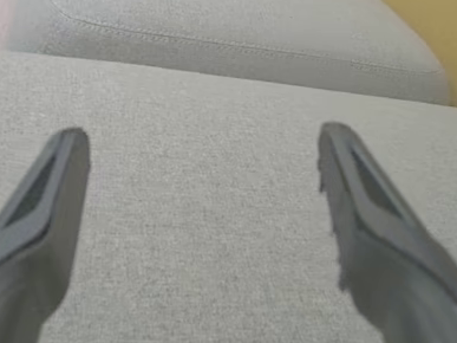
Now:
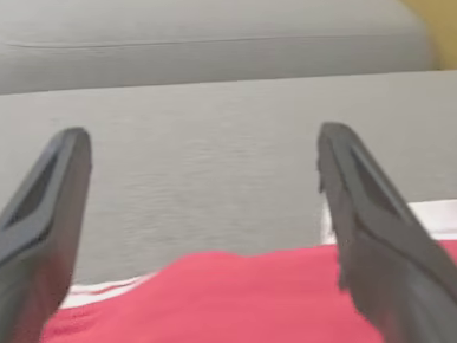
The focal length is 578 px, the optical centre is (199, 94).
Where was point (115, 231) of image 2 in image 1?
[172, 171]
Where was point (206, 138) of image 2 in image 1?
[250, 118]
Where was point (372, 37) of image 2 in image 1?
[397, 70]
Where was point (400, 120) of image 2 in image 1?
[417, 135]
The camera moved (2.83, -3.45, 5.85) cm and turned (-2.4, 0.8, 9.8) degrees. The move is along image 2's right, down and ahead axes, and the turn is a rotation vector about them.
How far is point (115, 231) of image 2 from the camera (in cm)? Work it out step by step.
Same point in image 1: (172, 171)
Lens distortion: small
Without the rotation = (172, 171) rotated by (2.4, -0.8, -9.8) degrees = (175, 151)
Shift in y = 151 - 231 = -80 px
Pixels from centre = 151 - 94 = 57 px
Depth = (focal length · move down - pixels from centre · move ahead) / shift = (578 · (-3.45) - 57 · 5.85) / (-80) = (-1994.1 - 333.45) / (-80) = -2327.55 / (-80) = 29.1 cm
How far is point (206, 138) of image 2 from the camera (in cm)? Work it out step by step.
Same point in image 1: (250, 118)
Lens distortion: small
Without the rotation = (250, 118) rotated by (2.4, -0.8, -9.8) degrees = (243, 86)
Shift in y = 86 - 138 = -52 px
Pixels from centre = 86 - 94 = -8 px
Depth = (focal length · move down - pixels from centre · move ahead) / shift = (578 · (-3.45) - (-8) · 5.85) / (-52) = (-1994.1 - (-46.8)) / (-52) = -1947.3 / (-52) = 37.4 cm
